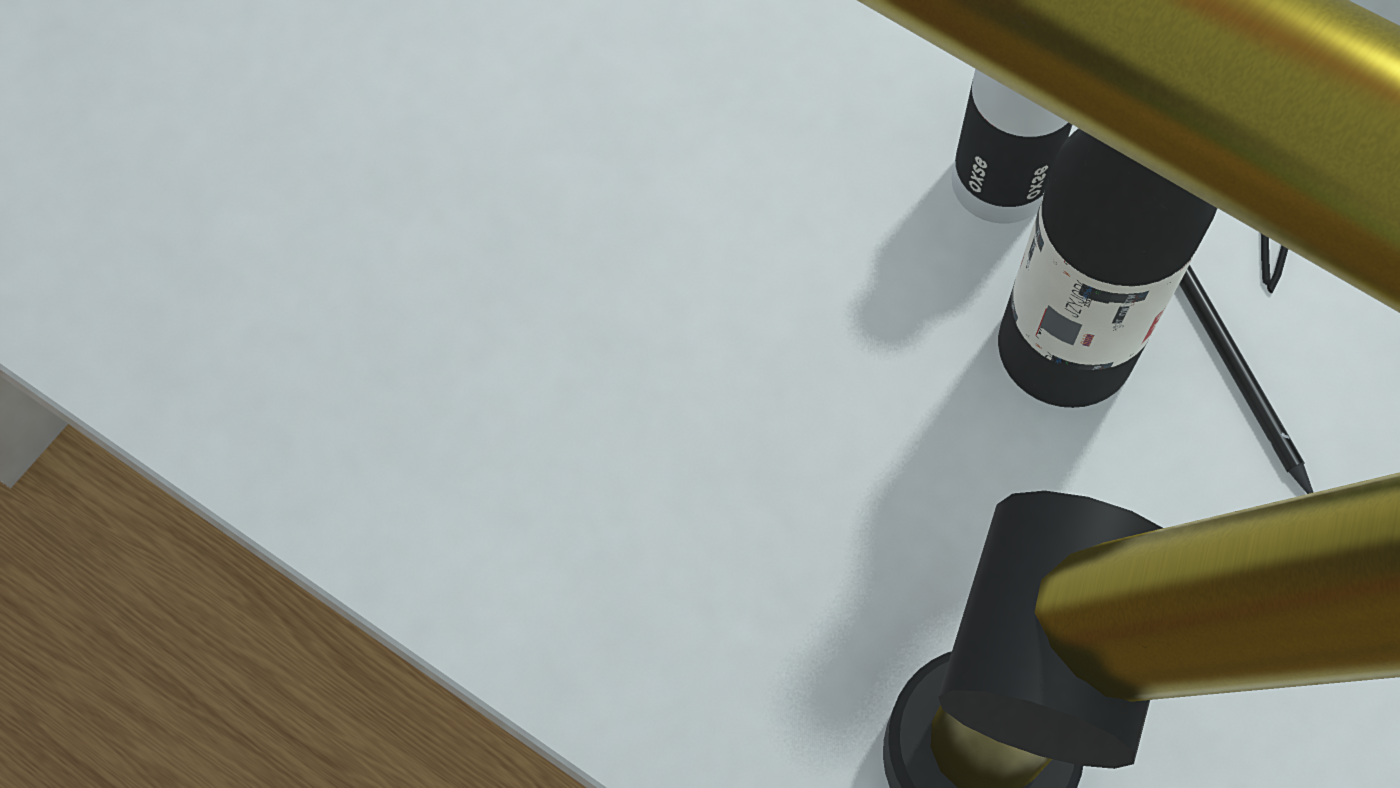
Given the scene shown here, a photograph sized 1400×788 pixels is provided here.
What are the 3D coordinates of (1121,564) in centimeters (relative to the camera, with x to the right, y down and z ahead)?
(10.8, 4.4, 41.5)

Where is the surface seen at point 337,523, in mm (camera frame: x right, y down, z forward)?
(-154, 55, 690)

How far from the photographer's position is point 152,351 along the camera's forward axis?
0.725 metres

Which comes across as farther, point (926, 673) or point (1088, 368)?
point (1088, 368)

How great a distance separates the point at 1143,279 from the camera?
1.945 feet

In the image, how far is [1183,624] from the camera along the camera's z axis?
1.274 feet

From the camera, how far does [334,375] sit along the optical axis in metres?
0.718

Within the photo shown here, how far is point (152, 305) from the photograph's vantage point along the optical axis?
0.734 metres

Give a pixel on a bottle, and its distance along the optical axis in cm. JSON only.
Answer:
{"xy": [1096, 273], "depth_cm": 59.5}

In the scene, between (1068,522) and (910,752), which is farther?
(910,752)

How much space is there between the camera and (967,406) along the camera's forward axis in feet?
2.311

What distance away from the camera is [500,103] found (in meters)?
0.772

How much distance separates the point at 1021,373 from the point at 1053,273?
89 mm

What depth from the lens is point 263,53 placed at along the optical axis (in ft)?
2.580

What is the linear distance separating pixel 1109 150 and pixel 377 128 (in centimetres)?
36.4

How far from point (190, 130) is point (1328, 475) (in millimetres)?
537

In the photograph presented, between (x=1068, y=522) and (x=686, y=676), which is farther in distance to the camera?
(x=686, y=676)

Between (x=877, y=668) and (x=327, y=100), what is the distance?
0.372m
